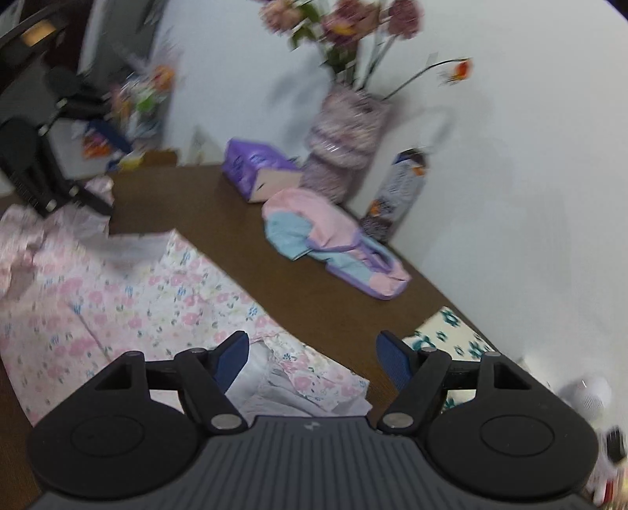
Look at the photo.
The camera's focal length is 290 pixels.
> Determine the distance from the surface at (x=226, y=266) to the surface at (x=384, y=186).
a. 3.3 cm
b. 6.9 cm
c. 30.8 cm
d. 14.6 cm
c
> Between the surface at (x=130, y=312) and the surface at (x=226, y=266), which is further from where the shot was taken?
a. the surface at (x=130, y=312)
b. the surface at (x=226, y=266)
b
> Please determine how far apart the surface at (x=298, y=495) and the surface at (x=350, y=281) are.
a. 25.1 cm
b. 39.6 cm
b
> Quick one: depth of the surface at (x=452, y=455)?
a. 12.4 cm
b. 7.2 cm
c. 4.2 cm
c
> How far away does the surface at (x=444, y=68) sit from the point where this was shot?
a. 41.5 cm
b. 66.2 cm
a
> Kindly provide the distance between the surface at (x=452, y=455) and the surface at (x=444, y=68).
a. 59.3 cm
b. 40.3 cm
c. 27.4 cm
a
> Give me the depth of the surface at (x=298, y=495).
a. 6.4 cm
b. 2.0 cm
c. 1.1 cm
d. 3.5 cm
d
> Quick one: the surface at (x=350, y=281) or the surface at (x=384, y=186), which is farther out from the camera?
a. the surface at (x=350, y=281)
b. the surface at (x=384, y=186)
b
